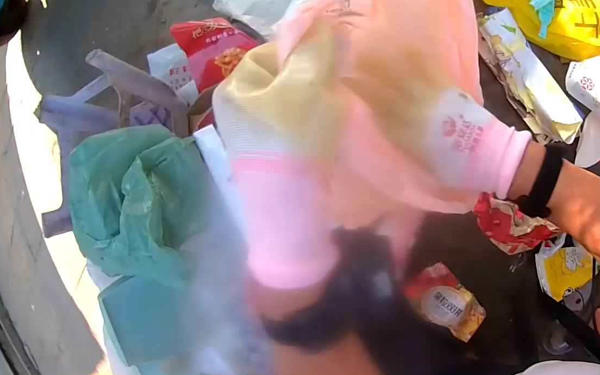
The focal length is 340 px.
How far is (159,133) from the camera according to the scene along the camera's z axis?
20.45 inches

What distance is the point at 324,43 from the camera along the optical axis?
187mm

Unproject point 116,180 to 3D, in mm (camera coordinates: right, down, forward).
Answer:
(-289, -11, 461)

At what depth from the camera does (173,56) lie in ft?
2.286

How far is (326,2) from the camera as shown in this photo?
182mm

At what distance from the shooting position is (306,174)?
0.177 meters

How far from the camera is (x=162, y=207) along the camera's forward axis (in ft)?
1.614

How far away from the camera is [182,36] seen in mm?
519

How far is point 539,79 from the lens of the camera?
0.426 meters

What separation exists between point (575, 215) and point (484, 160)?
10.2 cm

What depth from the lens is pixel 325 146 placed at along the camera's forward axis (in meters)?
0.182

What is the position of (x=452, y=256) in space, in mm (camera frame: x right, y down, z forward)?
(282, 132, 572)

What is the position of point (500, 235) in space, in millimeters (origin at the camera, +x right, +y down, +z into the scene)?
(344, 85, 502)
